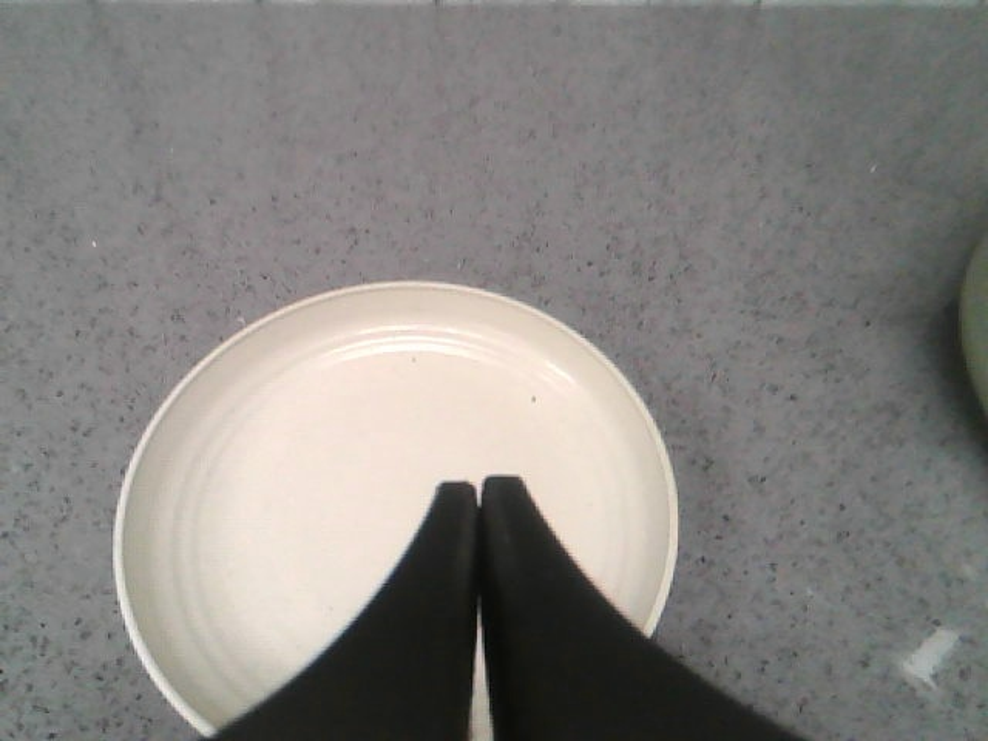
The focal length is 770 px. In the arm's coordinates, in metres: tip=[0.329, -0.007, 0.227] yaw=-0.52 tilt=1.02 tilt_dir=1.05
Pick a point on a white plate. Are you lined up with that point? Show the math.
White plate: pixel (286, 471)
Where the gripper would land, going straight down: (456, 733)
Error right in the picture ~ -0.068 m
Error up in the picture ~ 0.093 m
Picture right, in the arm's axes = (cos(yaw), sin(yaw)) = (cos(-0.52), sin(-0.52)) = (0.868, -0.497)
Picture up, in the arm's axes = (-sin(yaw), cos(yaw)) = (0.497, 0.868)
Move = error right * picture right + error up * picture up = -0.068 * (0.868, -0.497) + 0.093 * (0.497, 0.868) = (-0.013, 0.115) m
Target = tip + move = (0.329, -0.007) + (-0.013, 0.115) = (0.316, 0.108) m
Distance to move = sqrt((-0.013)**2 + 0.115**2) = 0.116 m
Lined up (within 0.02 m)? 0.116 >= 0.02, so no
